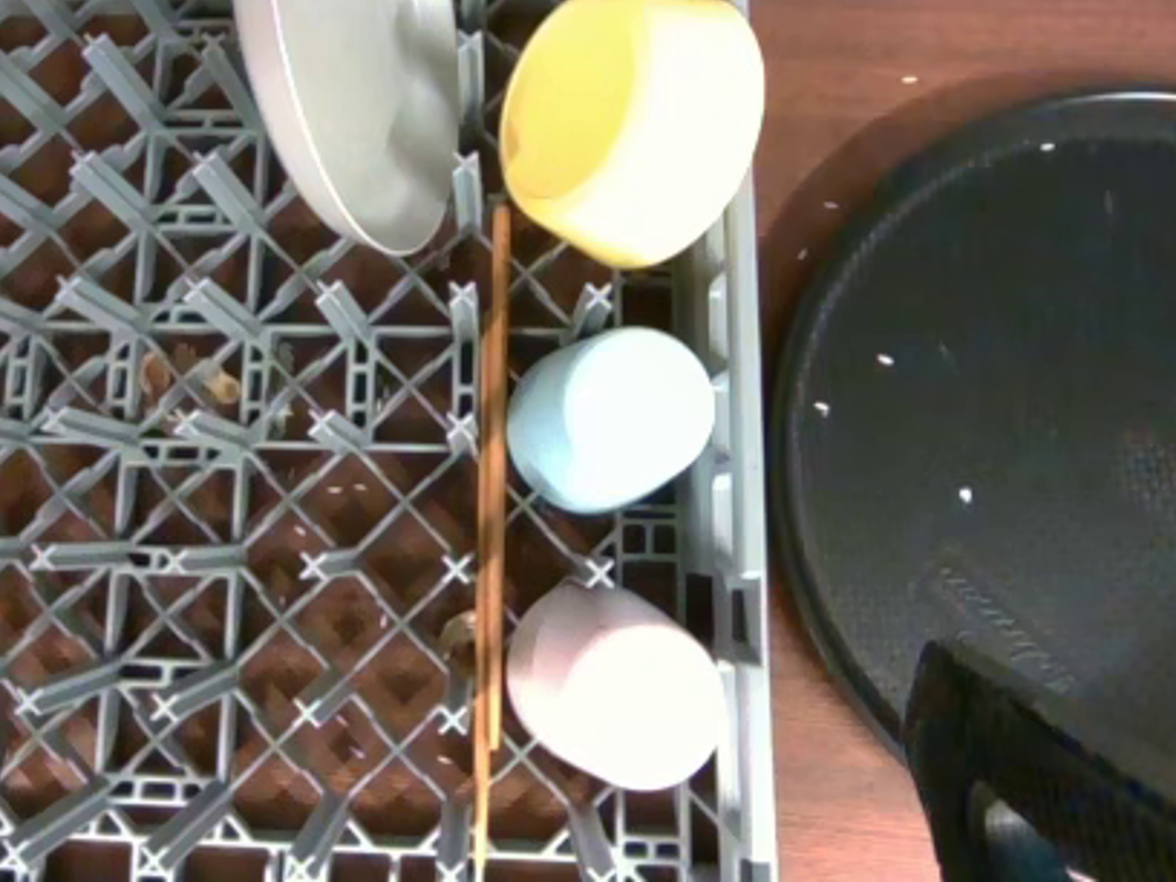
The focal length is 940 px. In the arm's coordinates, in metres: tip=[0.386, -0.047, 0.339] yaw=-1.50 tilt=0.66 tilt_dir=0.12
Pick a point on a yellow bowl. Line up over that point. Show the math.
Yellow bowl: pixel (635, 102)
Where the gripper would land: (488, 594)
Offset right in the image ≈ 0.056 m
Offset up in the image ≈ 0.180 m
Image right, in the arm's axes = (cos(yaw), sin(yaw)) = (cos(-1.50), sin(-1.50)) = (0.071, -0.997)
Image up, in the arm's axes = (-sin(yaw), cos(yaw)) = (0.997, 0.071)
Move = offset right × image right + offset up × image up = 0.056 × (0.071, -0.997) + 0.180 × (0.997, 0.071) = (0.183, -0.043) m
Goal = tip + move = (0.386, -0.047) + (0.183, -0.043) = (0.569, -0.090) m
Length of the move = √(0.183² + (-0.043)²) = 0.188 m
Lined up before moving (within 0.02 m)? 0.188 ≥ 0.02, so no
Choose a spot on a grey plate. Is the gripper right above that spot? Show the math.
Grey plate: pixel (347, 21)
Where the gripper would land: (488, 594)
Offset right in the image ≈ -0.059 m
Offset up in the image ≈ 0.238 m
Image right, in the arm's axes = (cos(yaw), sin(yaw)) = (cos(-1.50), sin(-1.50)) = (0.071, -0.997)
Image up, in the arm's axes = (-sin(yaw), cos(yaw)) = (0.997, 0.071)
Move = offset right × image right + offset up × image up = -0.059 × (0.071, -0.997) + 0.238 × (0.997, 0.071) = (0.233, 0.076) m
Goal = tip + move = (0.386, -0.047) + (0.233, 0.076) = (0.619, 0.029) m
Length of the move = √(0.233² + 0.076²) = 0.245 m
Lined up (within 0.02 m)? 0.245 ≥ 0.02, so no
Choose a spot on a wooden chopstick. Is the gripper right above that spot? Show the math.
Wooden chopstick: pixel (494, 468)
Where the gripper would land: (488, 594)
Offset right in the image ≈ 0.003 m
Offset up in the image ≈ 0.055 m
Image right, in the arm's axes = (cos(yaw), sin(yaw)) = (cos(-1.50), sin(-1.50)) = (0.071, -0.997)
Image up, in the arm's axes = (-sin(yaw), cos(yaw)) = (0.997, 0.071)
Move = offset right × image right + offset up × image up = 0.003 × (0.071, -0.997) + 0.055 × (0.997, 0.071) = (0.055, 0.001) m
Goal = tip + move = (0.386, -0.047) + (0.055, 0.001) = (0.441, -0.046) m
Length of the move = √(0.055² + 0.001²) = 0.055 m
Lined up (within 0.02 m)? 0.055 ≥ 0.02, so no
